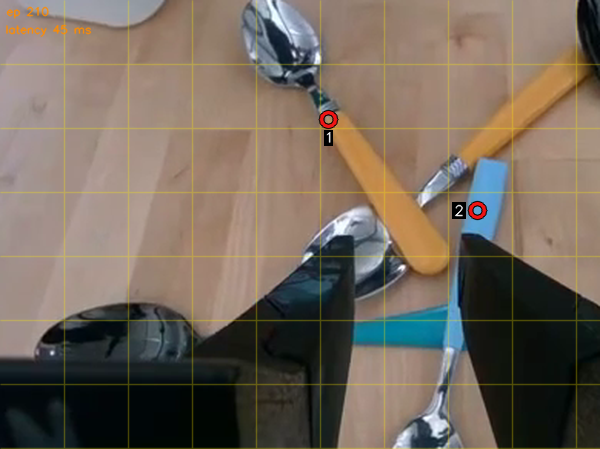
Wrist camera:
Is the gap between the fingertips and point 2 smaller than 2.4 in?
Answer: no
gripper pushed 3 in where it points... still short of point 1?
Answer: yes
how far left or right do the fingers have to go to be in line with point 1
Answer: 1.0 in to the left
